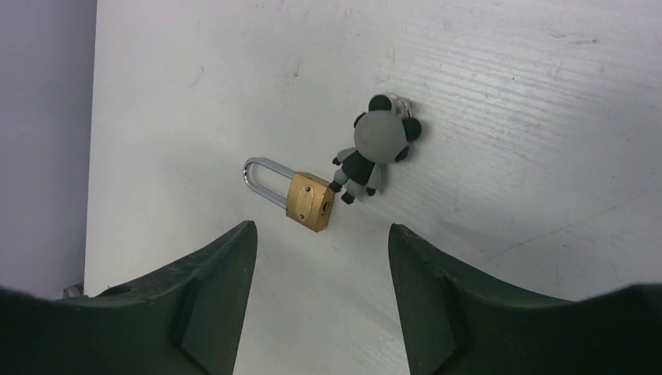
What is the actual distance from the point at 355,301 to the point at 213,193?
0.143 meters

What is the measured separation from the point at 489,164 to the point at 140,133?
1.032 ft

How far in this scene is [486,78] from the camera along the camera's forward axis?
14.6 cm

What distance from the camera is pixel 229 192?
26.0 centimetres

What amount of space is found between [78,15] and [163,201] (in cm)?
24.7

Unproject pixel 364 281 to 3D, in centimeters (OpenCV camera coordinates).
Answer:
(2.1, 5.5, 19.9)

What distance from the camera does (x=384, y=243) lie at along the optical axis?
0.187 meters

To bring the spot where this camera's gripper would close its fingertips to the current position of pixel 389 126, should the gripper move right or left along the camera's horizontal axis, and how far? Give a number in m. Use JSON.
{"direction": "right", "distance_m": 0.031}

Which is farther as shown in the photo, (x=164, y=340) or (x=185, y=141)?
(x=185, y=141)

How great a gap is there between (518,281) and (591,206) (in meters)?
0.043

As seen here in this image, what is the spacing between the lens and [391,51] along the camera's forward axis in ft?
0.557

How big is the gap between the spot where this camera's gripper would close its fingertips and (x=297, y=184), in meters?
0.062

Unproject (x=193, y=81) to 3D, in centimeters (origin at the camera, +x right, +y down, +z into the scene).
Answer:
(-10.7, -8.4, 26.8)

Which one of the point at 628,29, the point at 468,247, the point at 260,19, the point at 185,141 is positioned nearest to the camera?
the point at 628,29

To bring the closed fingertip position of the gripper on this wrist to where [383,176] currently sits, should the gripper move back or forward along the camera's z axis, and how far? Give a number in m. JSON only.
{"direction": "forward", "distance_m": 0.033}

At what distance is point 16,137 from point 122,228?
0.162m

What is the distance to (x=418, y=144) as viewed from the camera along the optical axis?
168 mm

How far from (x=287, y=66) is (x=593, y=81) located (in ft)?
0.507

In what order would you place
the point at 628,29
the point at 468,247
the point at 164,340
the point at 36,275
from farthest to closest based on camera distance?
the point at 36,275
the point at 468,247
the point at 628,29
the point at 164,340

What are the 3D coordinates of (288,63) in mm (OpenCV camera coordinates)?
(-25, -76, 209)

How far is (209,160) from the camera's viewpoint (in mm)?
269

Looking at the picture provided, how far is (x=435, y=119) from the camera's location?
6.36 inches

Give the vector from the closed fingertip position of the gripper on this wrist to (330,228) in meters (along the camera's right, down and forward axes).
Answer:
(0.004, 0.007, 0.059)

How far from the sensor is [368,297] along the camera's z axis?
0.199m

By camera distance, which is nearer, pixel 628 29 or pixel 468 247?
pixel 628 29

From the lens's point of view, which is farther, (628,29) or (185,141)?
(185,141)

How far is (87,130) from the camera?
1.415ft
